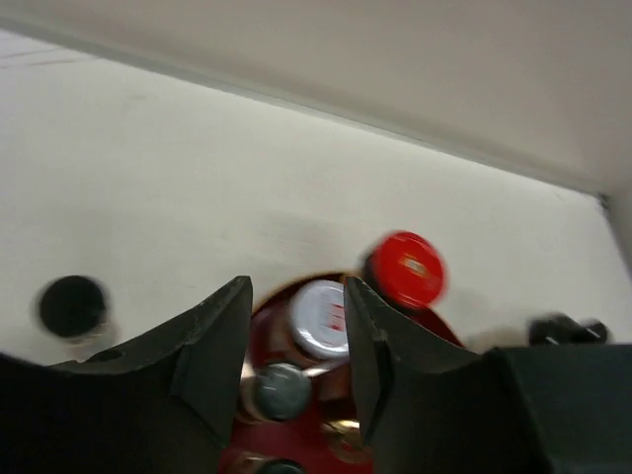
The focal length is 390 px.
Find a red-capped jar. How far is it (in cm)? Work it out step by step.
Position in the image: (405, 269)
Edges: (378, 244), (434, 300)
Size in pixels = sqrt((434 - 378)^2 + (300 - 244)^2) = 79 px
True size: about 6.2 cm
Distance from the camera = focal length * true size / size in pixels = 390 * 6.2 / 79 = 30.6 cm
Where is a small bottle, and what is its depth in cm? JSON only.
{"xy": [275, 395], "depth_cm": 25.7}
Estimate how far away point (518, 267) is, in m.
0.558
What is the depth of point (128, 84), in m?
0.457
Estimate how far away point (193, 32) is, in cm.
47.4
